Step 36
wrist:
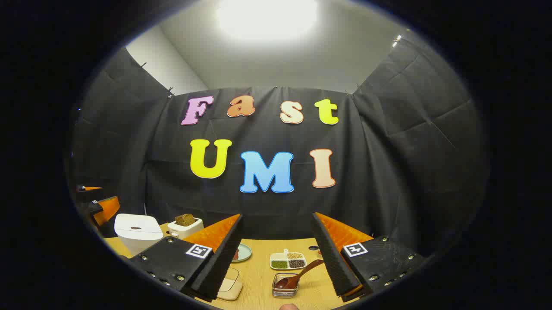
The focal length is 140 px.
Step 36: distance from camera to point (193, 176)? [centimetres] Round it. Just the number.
84
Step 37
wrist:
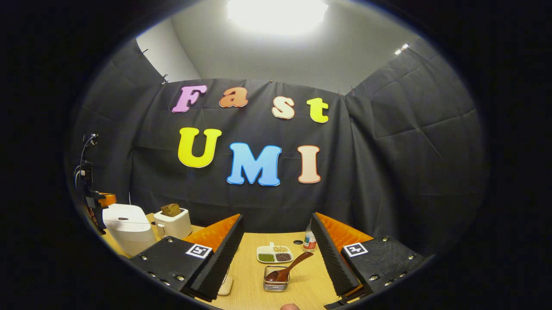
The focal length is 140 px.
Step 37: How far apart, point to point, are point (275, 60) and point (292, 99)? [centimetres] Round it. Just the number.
155
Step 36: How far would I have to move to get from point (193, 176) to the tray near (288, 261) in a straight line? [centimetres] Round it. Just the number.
84
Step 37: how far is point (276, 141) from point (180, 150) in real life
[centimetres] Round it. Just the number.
70
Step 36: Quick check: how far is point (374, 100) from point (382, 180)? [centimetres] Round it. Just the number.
72
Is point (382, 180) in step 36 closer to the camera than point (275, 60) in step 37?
Yes
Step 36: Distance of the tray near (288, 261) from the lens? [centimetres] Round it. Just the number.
43
